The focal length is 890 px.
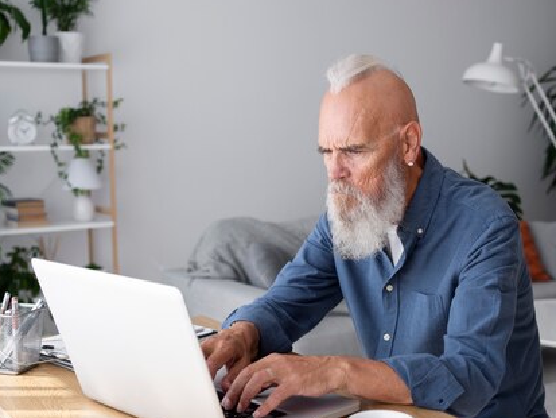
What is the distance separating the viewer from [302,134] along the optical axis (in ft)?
16.6

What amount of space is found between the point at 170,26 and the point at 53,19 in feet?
2.04

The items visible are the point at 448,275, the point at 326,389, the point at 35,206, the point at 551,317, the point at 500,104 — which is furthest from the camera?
the point at 500,104

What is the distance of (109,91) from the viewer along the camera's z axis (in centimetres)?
408

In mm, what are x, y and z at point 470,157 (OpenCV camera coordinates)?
(1262, -340, 5784)

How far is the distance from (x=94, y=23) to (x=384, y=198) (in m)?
3.07

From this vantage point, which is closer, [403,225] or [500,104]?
[403,225]

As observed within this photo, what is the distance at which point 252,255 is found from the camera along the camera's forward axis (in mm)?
3772

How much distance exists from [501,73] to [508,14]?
5.52 feet

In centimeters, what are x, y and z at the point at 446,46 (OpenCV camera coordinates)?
(107, -103, 561)

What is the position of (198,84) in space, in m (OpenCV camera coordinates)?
(-0.41, -0.65, 4.70)

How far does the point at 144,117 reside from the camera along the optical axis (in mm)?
4555

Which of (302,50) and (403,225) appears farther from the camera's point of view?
(302,50)

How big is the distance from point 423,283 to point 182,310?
0.64 m

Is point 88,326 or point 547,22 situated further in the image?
point 547,22

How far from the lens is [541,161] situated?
614 cm

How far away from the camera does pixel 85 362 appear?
4.67 ft

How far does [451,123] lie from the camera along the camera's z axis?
5675mm

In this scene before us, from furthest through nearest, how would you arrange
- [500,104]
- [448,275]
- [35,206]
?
[500,104], [35,206], [448,275]

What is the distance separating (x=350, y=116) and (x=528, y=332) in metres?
0.54

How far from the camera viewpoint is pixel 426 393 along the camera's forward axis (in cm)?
134

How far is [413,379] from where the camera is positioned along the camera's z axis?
1.34 meters

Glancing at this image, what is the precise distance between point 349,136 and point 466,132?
4355 mm
